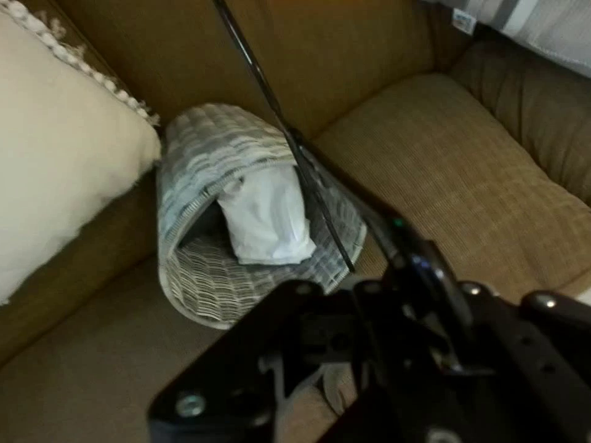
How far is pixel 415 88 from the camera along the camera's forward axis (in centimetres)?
85.1

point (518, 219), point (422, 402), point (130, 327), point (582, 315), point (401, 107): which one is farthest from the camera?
point (401, 107)

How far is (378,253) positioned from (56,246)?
0.45 metres

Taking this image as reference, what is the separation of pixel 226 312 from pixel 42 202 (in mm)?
268

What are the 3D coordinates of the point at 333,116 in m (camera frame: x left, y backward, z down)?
(-0.072, -0.845, -0.197)

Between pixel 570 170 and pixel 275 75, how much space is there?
52.5 centimetres

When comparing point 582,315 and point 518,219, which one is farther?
point 518,219

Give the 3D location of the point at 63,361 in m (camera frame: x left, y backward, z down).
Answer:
(0.380, -0.770, 0.230)

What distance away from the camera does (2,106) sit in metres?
0.48

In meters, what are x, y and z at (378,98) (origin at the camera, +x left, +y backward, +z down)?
(-0.159, -0.857, -0.237)

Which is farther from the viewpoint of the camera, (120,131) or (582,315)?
(120,131)

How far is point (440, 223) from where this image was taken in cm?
69.5

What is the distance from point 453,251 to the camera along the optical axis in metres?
0.68

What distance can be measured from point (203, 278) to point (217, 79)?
307 mm

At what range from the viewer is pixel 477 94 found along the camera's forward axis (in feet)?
2.81

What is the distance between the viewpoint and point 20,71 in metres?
0.49

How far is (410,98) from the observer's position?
835mm

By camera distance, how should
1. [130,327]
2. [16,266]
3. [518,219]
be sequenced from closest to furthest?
[16,266]
[518,219]
[130,327]

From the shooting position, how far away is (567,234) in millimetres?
686

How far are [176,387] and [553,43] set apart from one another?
32.59 inches

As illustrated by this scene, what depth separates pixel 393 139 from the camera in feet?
2.58

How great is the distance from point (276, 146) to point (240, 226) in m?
0.17

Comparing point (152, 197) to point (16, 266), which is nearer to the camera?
point (16, 266)
